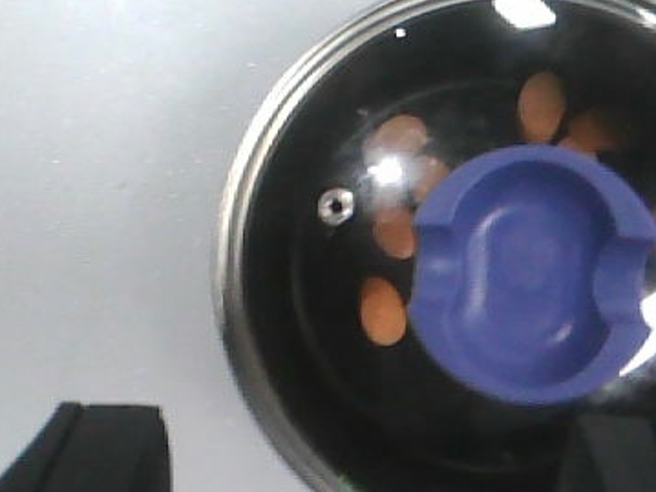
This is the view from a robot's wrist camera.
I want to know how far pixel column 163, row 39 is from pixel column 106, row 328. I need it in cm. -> 11.5 centimetres
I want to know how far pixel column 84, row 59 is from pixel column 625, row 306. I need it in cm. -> 24.0 centimetres
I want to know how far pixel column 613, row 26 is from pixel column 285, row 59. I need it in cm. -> 13.8 centimetres
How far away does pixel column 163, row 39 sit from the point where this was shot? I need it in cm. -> 35.4 centimetres
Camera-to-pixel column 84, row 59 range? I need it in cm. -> 35.7 centimetres
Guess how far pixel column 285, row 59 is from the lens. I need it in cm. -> 34.9 centimetres
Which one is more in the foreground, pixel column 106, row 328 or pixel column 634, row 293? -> pixel column 634, row 293
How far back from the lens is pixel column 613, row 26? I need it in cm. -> 24.9 centimetres
